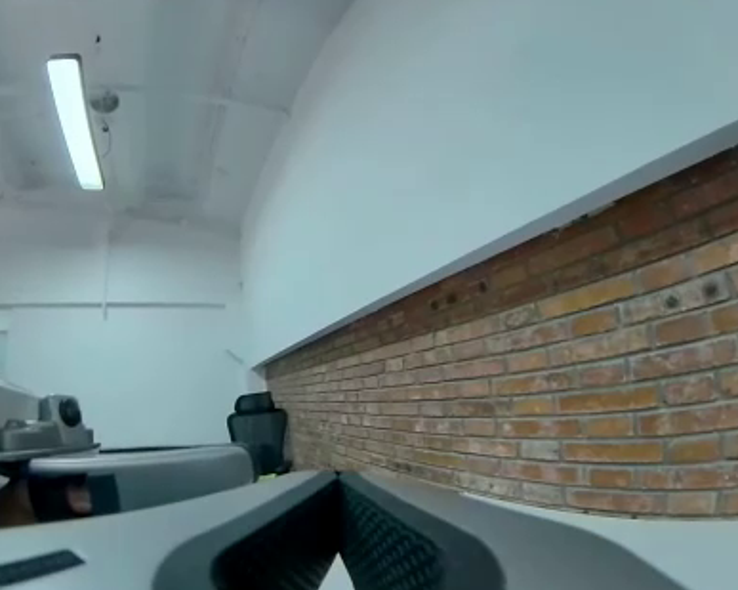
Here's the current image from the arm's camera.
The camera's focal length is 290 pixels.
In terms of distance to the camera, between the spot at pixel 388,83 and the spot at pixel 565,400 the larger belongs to the spot at pixel 388,83.
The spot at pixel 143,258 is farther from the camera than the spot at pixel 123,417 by 0.62 m.
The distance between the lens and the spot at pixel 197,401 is 2.38 m.
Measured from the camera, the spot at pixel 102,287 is 2.25 m away.
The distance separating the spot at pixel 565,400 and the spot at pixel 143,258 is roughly 3.53 m.
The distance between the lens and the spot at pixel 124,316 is 2.29 m.
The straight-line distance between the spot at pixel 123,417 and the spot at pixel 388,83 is 3.15 m.
